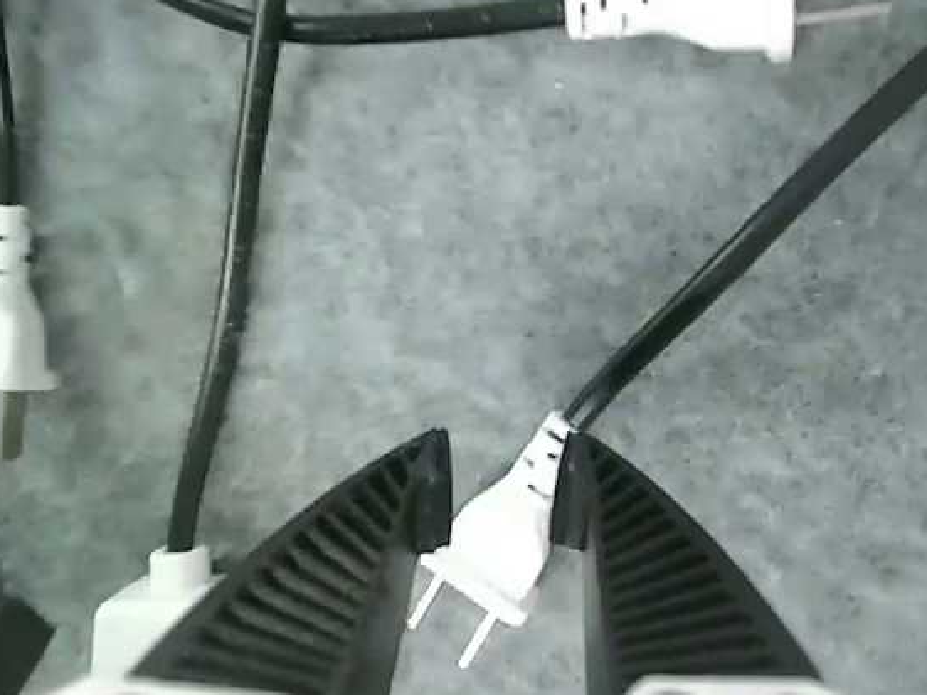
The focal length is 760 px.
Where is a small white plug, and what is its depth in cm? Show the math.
Location: (497, 542)
Edges: (466, 505), (542, 569)
Apparent size = √((542 - 466)² + (569 - 505)²) = 99 px
Physical size ≈ 2.1 cm
Distance from the camera = focal length × physical size / apparent size = 760 × 2.1 / 99 = 16.1 cm
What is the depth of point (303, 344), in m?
0.168
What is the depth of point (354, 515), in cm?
10.6
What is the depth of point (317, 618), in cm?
8.8
